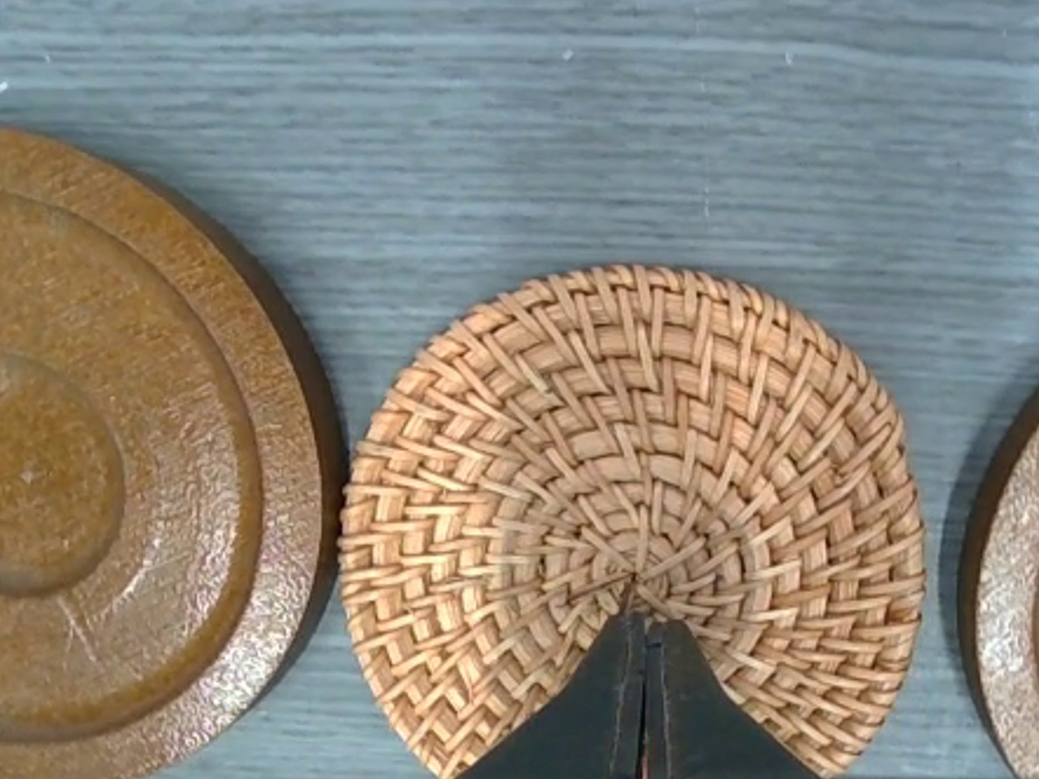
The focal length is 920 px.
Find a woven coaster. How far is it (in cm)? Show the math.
Position in the image: (657, 439)
Edge pixels: (342, 524), (919, 517)
Apparent size = sqrt((919 - 342)**2 + (524 - 517)**2) = 577 px
Real size ~ 9.1 cm
Distance = focal length * real size / apparent size = 920 * 9.1 / 577 = 14.5 cm
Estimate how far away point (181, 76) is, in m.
0.144
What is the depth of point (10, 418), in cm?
14.9
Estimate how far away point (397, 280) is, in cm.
14.9
